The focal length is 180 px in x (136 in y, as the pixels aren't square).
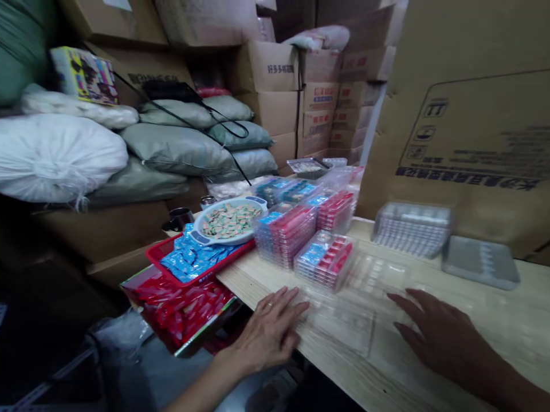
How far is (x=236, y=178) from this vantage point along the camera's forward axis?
1155mm

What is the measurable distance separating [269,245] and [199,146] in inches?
28.17

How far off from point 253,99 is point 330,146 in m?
1.17

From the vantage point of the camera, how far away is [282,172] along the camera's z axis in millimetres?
1572

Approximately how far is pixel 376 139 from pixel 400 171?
0.13m

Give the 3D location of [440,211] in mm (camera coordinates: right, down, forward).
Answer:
(431, 21, 498)

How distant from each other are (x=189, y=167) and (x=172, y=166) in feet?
0.23

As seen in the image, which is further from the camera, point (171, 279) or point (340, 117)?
point (340, 117)

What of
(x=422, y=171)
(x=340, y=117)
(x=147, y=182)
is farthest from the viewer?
(x=340, y=117)

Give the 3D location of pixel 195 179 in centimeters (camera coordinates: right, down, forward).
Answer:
(-46.2, -20.8, 104.3)

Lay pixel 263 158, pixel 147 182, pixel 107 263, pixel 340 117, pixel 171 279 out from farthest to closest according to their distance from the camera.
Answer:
pixel 340 117, pixel 263 158, pixel 107 263, pixel 147 182, pixel 171 279

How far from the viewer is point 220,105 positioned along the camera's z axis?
1120mm

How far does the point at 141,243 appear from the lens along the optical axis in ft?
3.32

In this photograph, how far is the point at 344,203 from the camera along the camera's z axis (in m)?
0.49

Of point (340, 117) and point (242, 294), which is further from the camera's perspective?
point (340, 117)

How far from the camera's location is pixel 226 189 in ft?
3.79

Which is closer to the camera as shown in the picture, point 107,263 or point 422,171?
point 422,171

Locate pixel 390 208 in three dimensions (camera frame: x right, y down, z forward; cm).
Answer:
(33.2, 0.9, 54.1)

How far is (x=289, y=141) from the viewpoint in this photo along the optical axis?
5.033 feet

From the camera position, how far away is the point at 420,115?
0.42 metres

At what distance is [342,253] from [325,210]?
0.470 ft

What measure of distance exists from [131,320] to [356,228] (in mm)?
1262

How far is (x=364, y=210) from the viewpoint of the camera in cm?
63.4
